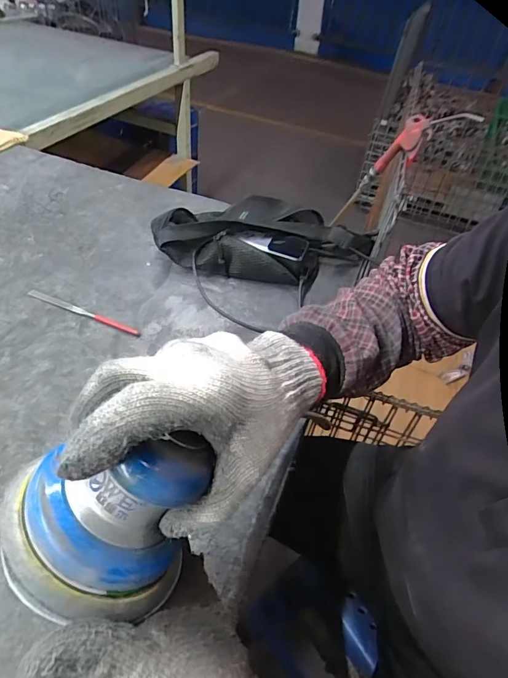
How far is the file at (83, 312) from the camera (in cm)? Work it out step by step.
Endpoints: (28, 292), (140, 335)
True size ≈ 16.3 cm
Apparent size = sqrt((140 - 28)^2 + (335 - 292)^2) = 120 px
Focal length ≈ 420 px
Depth = focal length * true size / apparent size = 420 * 16.3 / 120 = 57.0 cm
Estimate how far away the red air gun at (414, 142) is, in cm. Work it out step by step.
Endpoints: (368, 173), (470, 113)
True size ≈ 20.4 cm
Apparent size = sqrt((470 - 368)^2 + (173 - 113)^2) = 118 px
Depth = focal length * true size / apparent size = 420 * 20.4 / 118 = 72.6 cm
